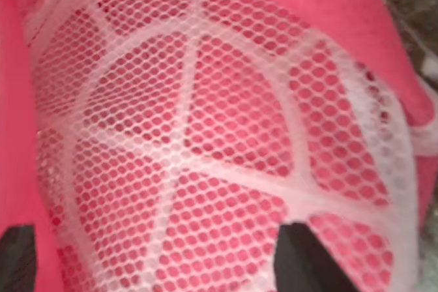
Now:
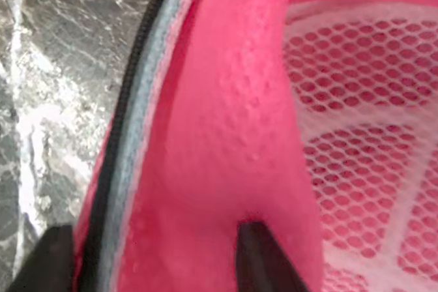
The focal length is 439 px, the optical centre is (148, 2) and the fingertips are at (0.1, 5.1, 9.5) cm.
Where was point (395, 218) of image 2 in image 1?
[180, 107]
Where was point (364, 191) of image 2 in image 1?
[161, 90]
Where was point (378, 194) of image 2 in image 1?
[170, 91]
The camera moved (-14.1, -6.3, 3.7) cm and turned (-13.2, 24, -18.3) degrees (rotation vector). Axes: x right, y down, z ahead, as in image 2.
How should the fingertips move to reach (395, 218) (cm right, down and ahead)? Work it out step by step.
Same point in image 1: (180, 107)
Lens distortion: small
Corrected for the turn = (180, 107) rotated by (13.2, -24, 18.3) degrees = (-27, -18)
Disparity in x = -27 - 395 = -422 px
Pixels from centre = -27 - 148 = -175 px
Depth = (focal length * move right - pixels from centre * move ahead) / disparity = (439 * (-14.1) - (-175) * 3.7) / (-422) = (-6189.9 - (-647.5)) / (-422) = -5542.4 / (-422) = 13.1 cm
Right of the camera ≈ 7.4 cm
Down from the camera ≈ 6.0 cm
Offset = (right, down, depth) - fingertips = (7.4, 6.0, 13.1) - (0.1, 5.1, 9.5) = (7.3, 0.9, 3.6) cm
Would closing now pinch that exact spot? no
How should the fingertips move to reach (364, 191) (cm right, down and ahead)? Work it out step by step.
Same point in image 1: (161, 90)
Lens distortion: small
Corrected for the turn = (161, 90) rotated by (13.2, -24, 18.3) degrees = (-43, -40)
Disparity in x = -43 - 364 = -407 px
Pixels from centre = -43 - 148 = -191 px
Depth = (focal length * move right - pixels from centre * move ahead) / disparity = (439 * (-14.1) - (-191) * 3.7) / (-407) = (-6189.9 - (-706.7)) / (-407) = -5483.2 / (-407) = 13.5 cm
Right of the camera ≈ 6.7 cm
Down from the camera ≈ 5.4 cm
Offset = (right, down, depth) - fingertips = (6.7, 5.4, 13.5) - (0.1, 5.1, 9.5) = (6.6, 0.3, 4.0) cm
Would closing now pinch that exact spot? no
